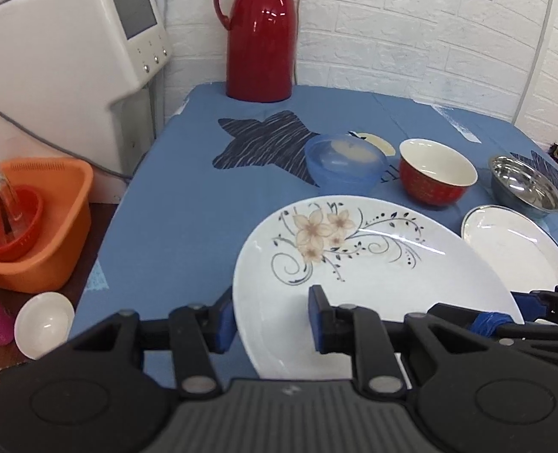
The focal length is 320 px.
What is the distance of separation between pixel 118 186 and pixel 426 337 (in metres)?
0.637

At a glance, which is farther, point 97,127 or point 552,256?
point 97,127

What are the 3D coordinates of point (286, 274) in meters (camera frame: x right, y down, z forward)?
(0.004, 0.027, 0.176)

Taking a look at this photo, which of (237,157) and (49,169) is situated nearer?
(237,157)

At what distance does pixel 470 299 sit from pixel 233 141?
0.381m

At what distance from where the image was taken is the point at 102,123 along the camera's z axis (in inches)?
19.12

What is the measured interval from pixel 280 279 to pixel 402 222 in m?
0.101

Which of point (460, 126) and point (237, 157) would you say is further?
point (460, 126)

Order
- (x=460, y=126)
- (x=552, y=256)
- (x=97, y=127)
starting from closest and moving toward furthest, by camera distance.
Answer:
(x=552, y=256)
(x=97, y=127)
(x=460, y=126)

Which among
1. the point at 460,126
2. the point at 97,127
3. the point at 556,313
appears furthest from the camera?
the point at 460,126

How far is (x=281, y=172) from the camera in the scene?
0.410 meters

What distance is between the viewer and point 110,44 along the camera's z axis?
38.7 centimetres

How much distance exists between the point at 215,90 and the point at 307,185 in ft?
1.249

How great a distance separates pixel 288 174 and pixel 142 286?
0.229 meters

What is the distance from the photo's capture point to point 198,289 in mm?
272

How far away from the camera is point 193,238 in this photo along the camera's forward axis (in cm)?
31.6

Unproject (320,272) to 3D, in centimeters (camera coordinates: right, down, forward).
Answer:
(2.5, 2.8, 19.0)

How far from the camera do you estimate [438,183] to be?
1.089 ft

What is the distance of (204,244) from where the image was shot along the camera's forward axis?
1.018 feet

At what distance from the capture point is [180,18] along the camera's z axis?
0.564 m

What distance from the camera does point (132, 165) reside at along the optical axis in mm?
627

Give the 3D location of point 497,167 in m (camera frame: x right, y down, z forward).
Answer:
(0.343, -0.090, 0.409)

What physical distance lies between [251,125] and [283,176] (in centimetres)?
15.3
